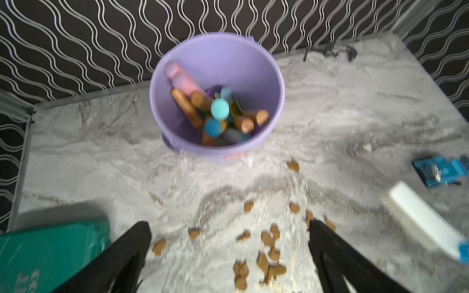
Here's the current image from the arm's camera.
Operator: By how much should the gripper move forward to bring its tips level with the brush at (425, 226) in mm? Digits only.
Robot: 81
Operator: Should the end effector go left or right so it's aligned with the brush at (425, 226)?
Robot: right
